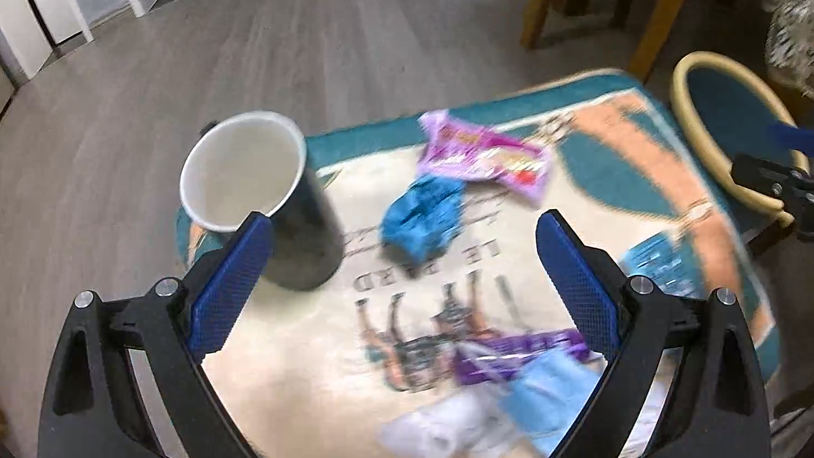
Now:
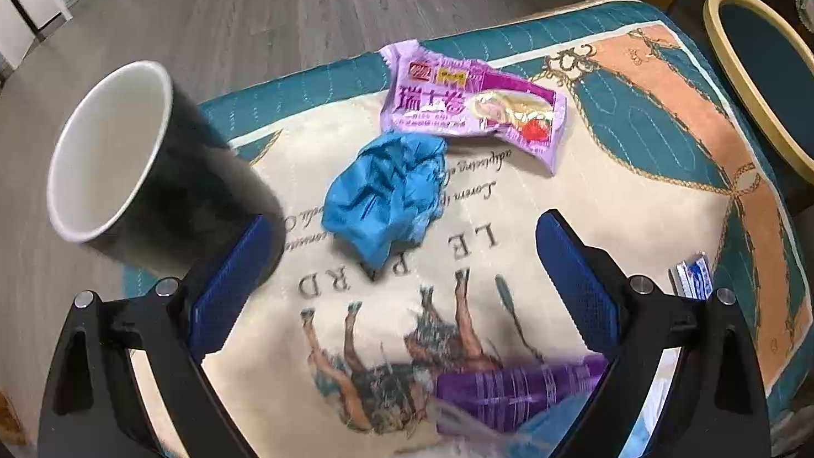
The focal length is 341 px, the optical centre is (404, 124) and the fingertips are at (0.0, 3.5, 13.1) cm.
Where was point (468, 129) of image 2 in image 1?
[479, 175]
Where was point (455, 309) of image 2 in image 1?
[468, 298]
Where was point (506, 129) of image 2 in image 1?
[505, 175]
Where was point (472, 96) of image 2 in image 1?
[483, 152]
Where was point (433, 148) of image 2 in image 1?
[456, 187]
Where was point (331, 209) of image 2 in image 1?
[387, 226]
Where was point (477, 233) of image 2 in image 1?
[485, 246]
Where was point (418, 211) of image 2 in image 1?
[445, 228]
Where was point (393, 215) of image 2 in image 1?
[432, 227]
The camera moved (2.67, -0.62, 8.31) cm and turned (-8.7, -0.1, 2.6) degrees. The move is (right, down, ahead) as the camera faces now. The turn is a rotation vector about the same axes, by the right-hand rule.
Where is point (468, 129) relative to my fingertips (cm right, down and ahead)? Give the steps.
Match in image 1: (479, 175)
Lens distortion: too large to triangulate
Depth ≈ 19.0 cm
Right of the camera = (x - centre x) * depth / focal length = (468 - 404) * 19.0 / 341 = 3.6 cm
Down from the camera = (y - centre y) * depth / focal length = (129 - 124) * 19.0 / 341 = 0.3 cm
Offset = (right, down, depth) - fingertips = (3.6, 0.3, 19.0) - (0.0, 3.5, 13.1) = (3.6, -3.2, 5.9) cm
Between the fingers? no
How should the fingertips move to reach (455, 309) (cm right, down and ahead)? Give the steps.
Match in image 1: (468, 298)
Lens distortion: large, but it mostly cancels out here
Without the rotation = (468, 298) rotated by (8.7, 0.1, -2.6) degrees = (471, 234)
Disparity in y = 234 - 309 = -75 px
Pixels from centre = 234 - 124 = 110 px
Depth = (focal length * move down - pixels from centre * move ahead) / disparity = (341 * (-0.62) - 110 * 8.31) / (-75) = (-211.42 - 914.1) / (-75) = -1125.52 / (-75) = 15.0 cm
Right of the camera ≈ 2.5 cm
Down from the camera ≈ 9.2 cm
Offset = (right, down, depth) - fingertips = (2.5, 9.2, 15.0) - (0.0, 3.5, 13.1) = (2.5, 5.7, 1.9) cm
Between the fingers? no
